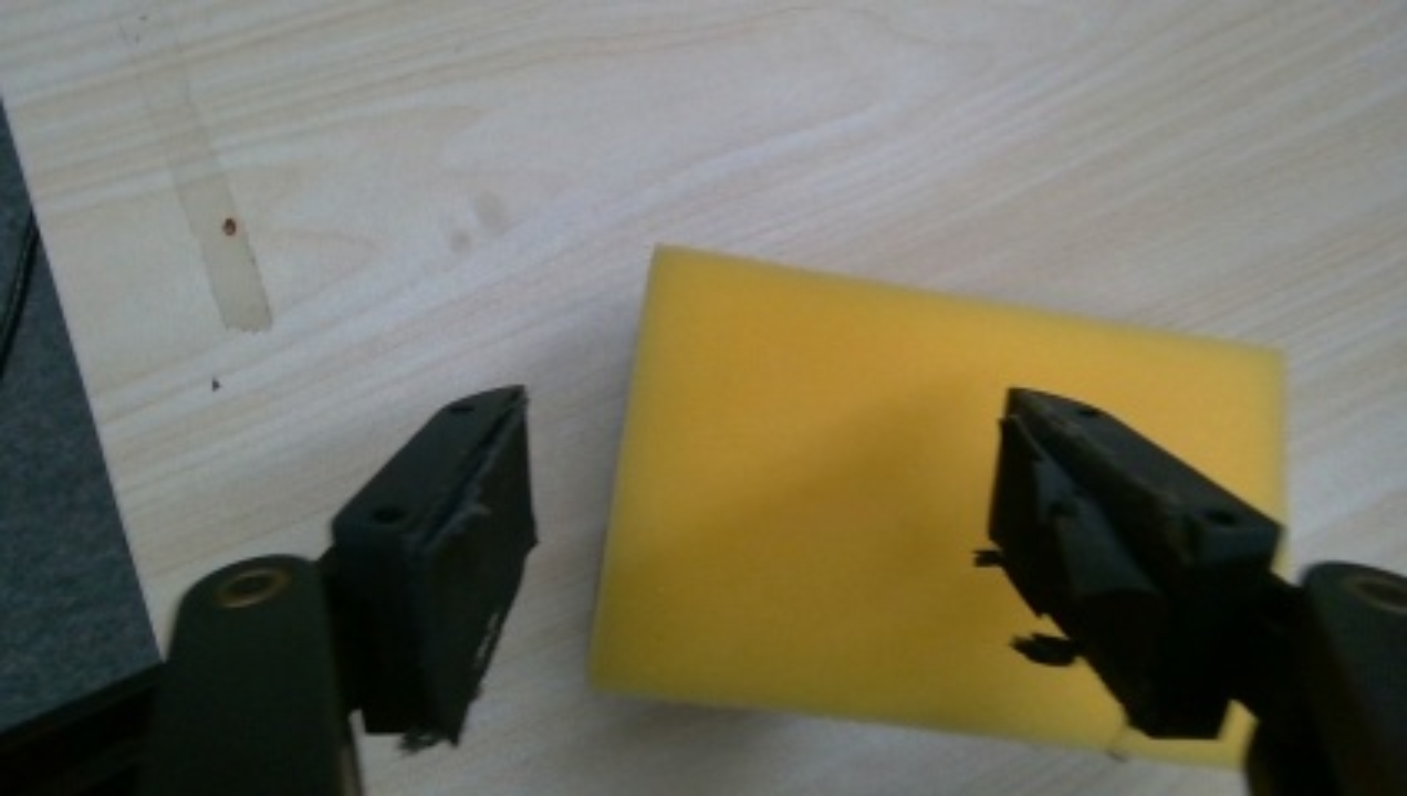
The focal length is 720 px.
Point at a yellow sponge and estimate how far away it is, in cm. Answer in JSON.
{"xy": [798, 598], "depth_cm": 11.1}
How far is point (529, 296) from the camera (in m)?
0.151
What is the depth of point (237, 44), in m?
0.156
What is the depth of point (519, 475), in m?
0.093
